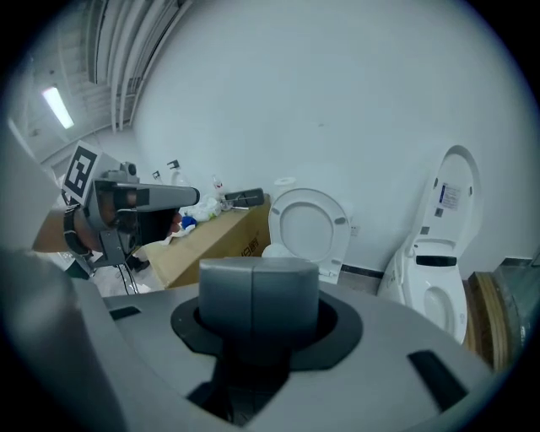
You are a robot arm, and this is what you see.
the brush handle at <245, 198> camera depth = 0.825 m
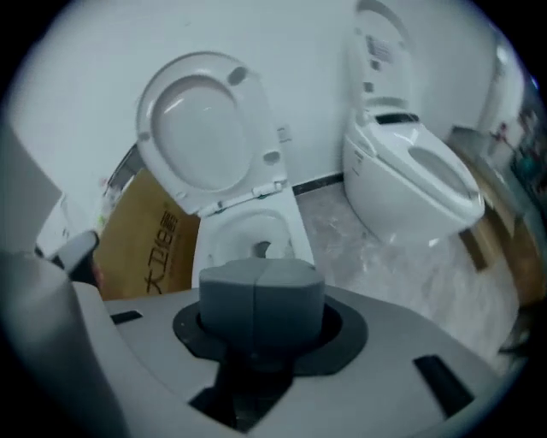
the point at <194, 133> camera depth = 0.254 m
